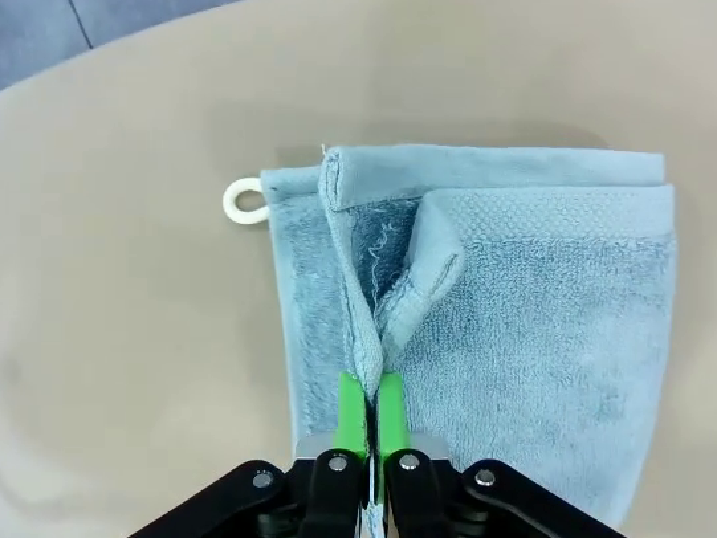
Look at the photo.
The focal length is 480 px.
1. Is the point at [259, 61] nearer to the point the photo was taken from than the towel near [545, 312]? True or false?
false
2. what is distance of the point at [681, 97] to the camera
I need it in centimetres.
18.2 centimetres
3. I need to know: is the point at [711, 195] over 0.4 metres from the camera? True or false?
false
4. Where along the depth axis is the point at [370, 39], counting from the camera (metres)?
0.200 metres
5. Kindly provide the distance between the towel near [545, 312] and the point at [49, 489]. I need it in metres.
0.352 metres
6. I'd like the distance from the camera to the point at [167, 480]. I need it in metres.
0.255 metres
